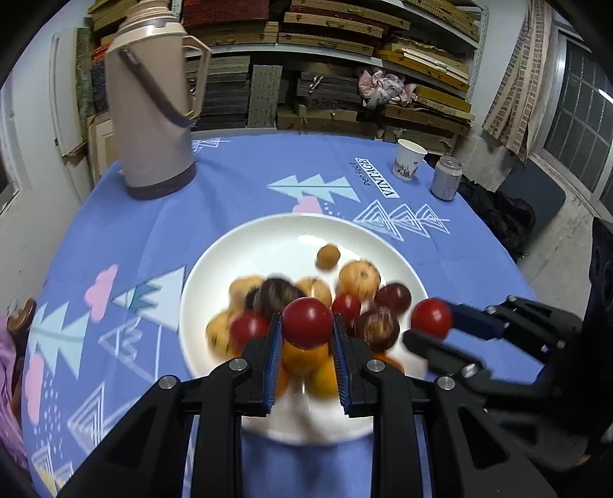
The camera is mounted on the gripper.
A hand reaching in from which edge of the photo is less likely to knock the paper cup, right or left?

Left.

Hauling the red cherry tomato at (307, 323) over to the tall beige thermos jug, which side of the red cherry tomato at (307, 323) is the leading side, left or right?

Left.

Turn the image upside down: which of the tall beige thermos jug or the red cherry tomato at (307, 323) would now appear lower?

The tall beige thermos jug.

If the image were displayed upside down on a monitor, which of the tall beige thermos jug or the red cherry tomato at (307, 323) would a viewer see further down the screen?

The tall beige thermos jug.

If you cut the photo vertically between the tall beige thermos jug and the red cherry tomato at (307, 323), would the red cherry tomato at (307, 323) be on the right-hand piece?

Yes.

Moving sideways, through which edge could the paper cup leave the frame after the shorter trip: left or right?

Right.

